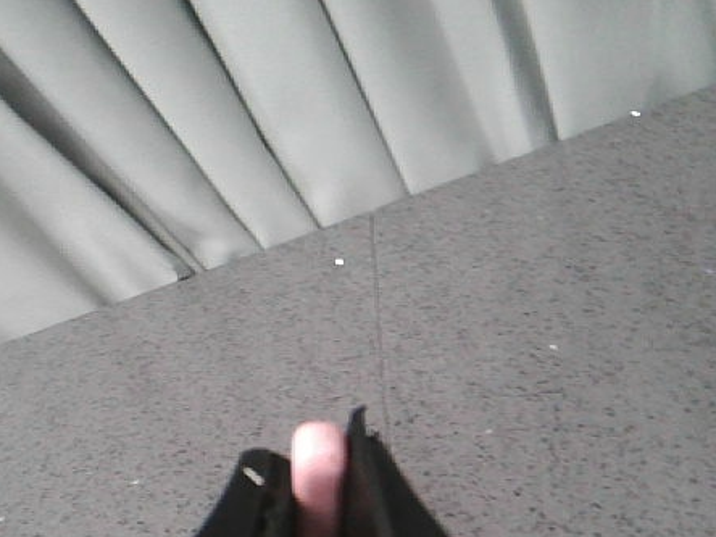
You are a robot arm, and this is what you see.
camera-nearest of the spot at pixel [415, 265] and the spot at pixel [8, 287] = spot at pixel [415, 265]
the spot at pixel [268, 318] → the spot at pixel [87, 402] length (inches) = 5.4
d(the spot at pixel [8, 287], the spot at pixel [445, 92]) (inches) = 14.5
